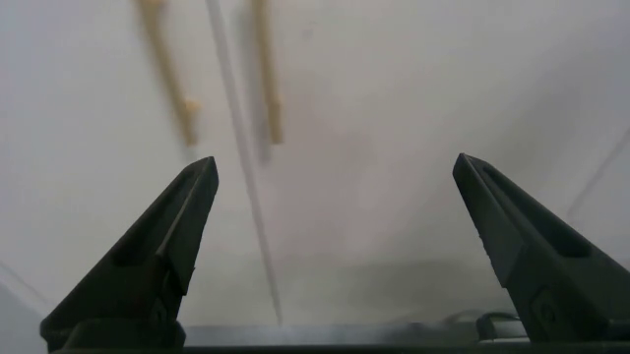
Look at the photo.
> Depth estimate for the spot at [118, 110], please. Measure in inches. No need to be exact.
11in
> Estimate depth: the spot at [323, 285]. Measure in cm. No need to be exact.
53cm
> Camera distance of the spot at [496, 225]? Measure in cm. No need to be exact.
10cm
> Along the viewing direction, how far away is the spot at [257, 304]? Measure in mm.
574mm
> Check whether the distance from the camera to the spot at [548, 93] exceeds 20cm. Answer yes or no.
yes
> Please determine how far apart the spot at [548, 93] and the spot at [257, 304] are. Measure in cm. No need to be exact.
53cm
